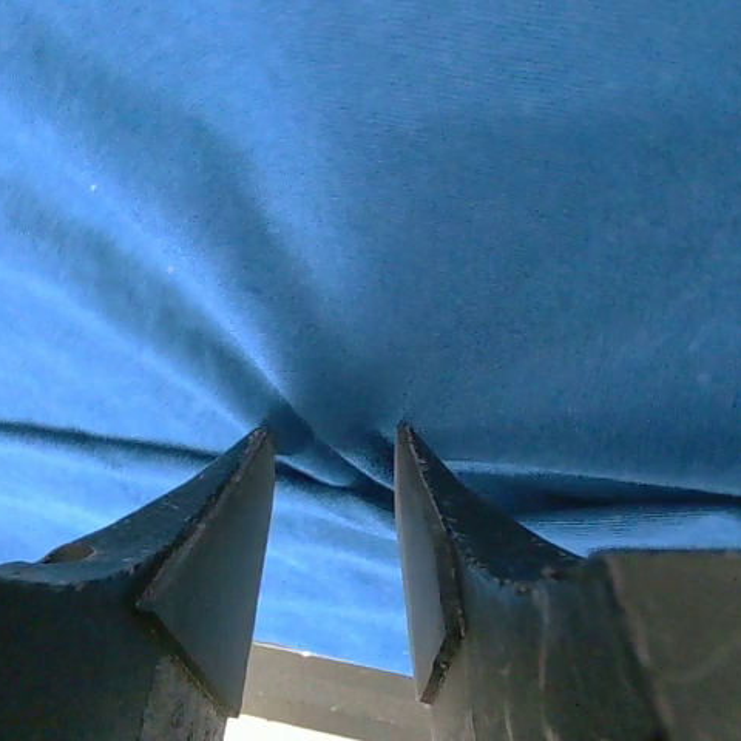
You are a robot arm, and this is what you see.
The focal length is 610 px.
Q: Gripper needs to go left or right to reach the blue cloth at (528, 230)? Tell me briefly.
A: Right, that's it.
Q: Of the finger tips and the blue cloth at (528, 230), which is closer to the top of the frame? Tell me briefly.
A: The blue cloth at (528, 230) is nearer the top of the frame than the finger tips.
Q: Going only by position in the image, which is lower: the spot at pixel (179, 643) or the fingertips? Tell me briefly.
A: In the image, the spot at pixel (179, 643) appears lower than the fingertips.
